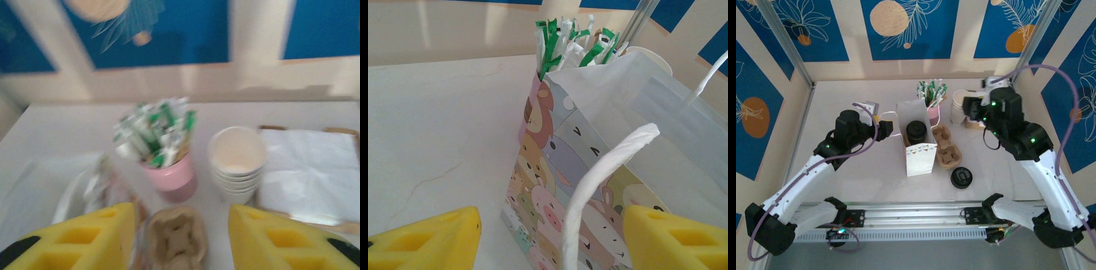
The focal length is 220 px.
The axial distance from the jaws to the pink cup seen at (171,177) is 265 mm.
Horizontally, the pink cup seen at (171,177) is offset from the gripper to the left.
